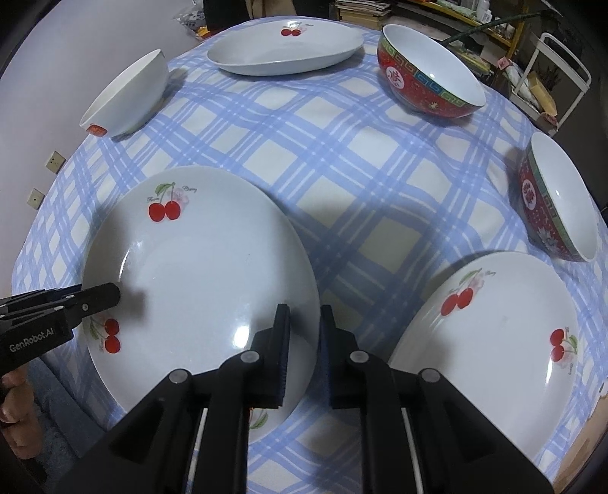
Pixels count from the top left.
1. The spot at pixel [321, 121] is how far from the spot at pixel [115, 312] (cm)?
22.2 cm
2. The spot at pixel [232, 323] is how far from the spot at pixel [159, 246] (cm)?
8.1 cm
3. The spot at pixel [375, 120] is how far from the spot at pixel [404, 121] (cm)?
2.7 cm
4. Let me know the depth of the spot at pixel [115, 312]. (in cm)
13.8 cm
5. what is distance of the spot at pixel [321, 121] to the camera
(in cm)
15.8 cm
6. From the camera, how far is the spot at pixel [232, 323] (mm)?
133 mm
